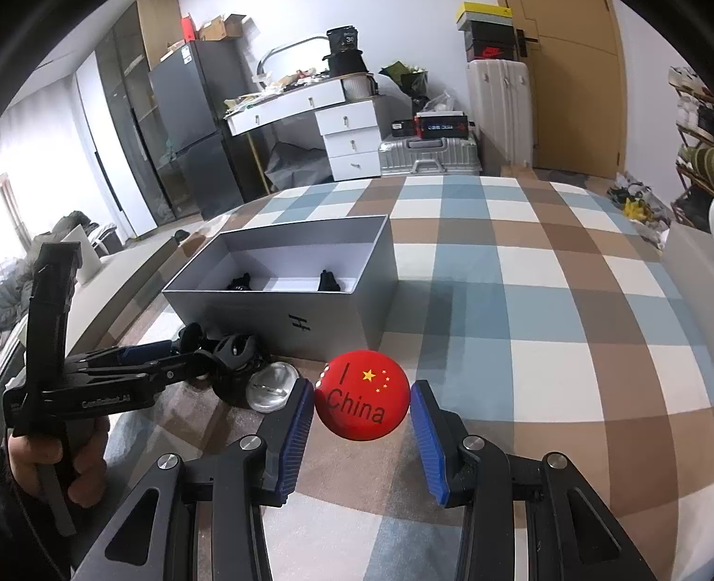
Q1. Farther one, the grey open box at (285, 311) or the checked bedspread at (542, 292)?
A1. The checked bedspread

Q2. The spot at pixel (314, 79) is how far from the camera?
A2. 130.2 centimeters

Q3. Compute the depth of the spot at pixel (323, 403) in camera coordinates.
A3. 11.2 centimeters

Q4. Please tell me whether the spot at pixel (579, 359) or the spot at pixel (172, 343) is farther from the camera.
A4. The spot at pixel (172, 343)

